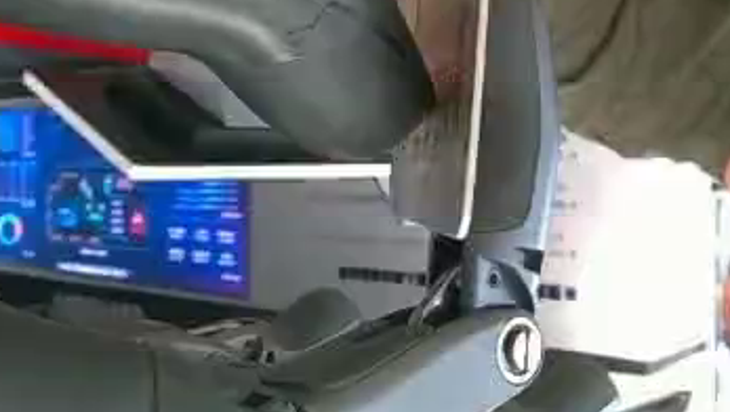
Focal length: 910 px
For this image, determine the depth of point (x=619, y=133).
A) 1.473 m B) 0.715 m

B

Check which of point (x=657, y=253) and point (x=623, y=66) is farther from the camera.
A) point (x=623, y=66) B) point (x=657, y=253)

B

Any idea how far point (x=619, y=133) is from point (x=623, y=66)?
A) 0.024 m B) 0.070 m C) 0.041 m

B

Is it more than 0.3 m from the camera to point (x=716, y=89)?
A) No B) Yes

B

Taking depth into account, what's the distance between point (x=716, y=89) and point (x=657, y=253)?
A) 8.993 m B) 6.295 m C) 3.085 m D) 4.407 m

D

